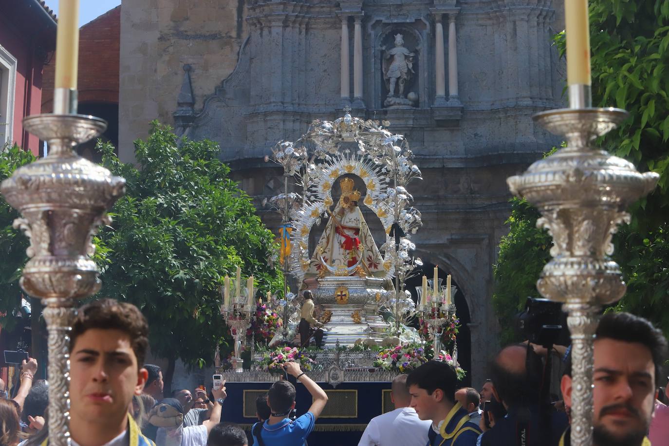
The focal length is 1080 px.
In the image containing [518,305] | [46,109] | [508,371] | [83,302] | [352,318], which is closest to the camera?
[508,371]

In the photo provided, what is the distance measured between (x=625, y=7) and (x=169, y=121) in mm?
23721

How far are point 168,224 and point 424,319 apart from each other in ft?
32.8

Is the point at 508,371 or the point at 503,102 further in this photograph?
the point at 503,102

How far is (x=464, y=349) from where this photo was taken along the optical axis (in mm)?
32469

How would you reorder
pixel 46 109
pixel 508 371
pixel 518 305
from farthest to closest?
pixel 46 109 → pixel 518 305 → pixel 508 371

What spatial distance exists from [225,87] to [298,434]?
24642 mm

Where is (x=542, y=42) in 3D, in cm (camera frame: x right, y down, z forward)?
(593, -514, 3091)

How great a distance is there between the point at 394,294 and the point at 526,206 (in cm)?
798

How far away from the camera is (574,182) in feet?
11.1

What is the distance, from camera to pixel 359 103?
3050cm

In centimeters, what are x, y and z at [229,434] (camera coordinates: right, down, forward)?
(-64, 128, 658)

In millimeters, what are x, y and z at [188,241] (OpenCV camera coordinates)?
(-3186, 408, 23609)

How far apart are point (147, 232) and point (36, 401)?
14.5 meters

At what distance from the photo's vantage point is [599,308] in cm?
349

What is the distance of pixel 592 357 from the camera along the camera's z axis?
3494 mm

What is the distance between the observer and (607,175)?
3381mm

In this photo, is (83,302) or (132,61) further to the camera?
(132,61)

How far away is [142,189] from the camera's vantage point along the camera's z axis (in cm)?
2516

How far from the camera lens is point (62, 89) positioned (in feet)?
11.8

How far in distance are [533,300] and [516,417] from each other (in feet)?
2.57

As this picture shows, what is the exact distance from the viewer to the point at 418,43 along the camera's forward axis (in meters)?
31.5

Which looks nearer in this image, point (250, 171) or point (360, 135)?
point (360, 135)
